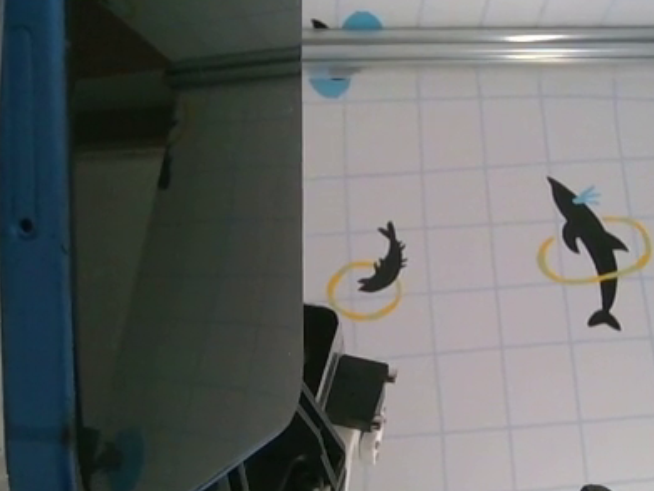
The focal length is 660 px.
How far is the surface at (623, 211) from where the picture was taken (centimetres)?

approximately 73.8 cm

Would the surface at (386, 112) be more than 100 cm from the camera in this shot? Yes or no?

no

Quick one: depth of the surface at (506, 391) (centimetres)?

approximately 67.9 cm

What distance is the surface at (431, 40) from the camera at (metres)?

approximately 0.778 m

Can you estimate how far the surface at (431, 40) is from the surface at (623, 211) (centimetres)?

approximately 30.0 cm

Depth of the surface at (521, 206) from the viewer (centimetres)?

approximately 74.3 cm

